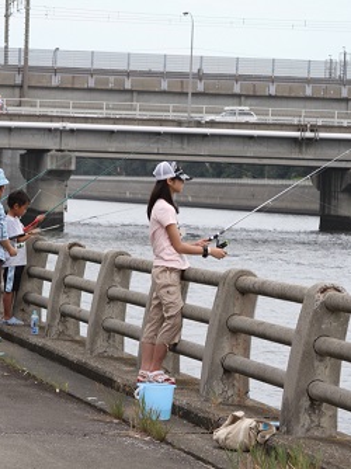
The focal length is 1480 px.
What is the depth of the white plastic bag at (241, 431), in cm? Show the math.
Opposite edges: (213, 431), (277, 431)
Physical size ≈ 36.1 cm
Size in pixels = 277 - 213 = 64 px
Depth = focal length · physical size / size in pixels = 1480 · 36.1 / 64 = 834.8 cm
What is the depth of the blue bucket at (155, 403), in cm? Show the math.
Opposite edges: (135, 397), (173, 397)
Physical size ≈ 25.1 cm
Size in pixels = 173 - 135 = 38 px
Depth = focal length · physical size / size in pixels = 1480 · 25.1 / 38 = 977.6 cm
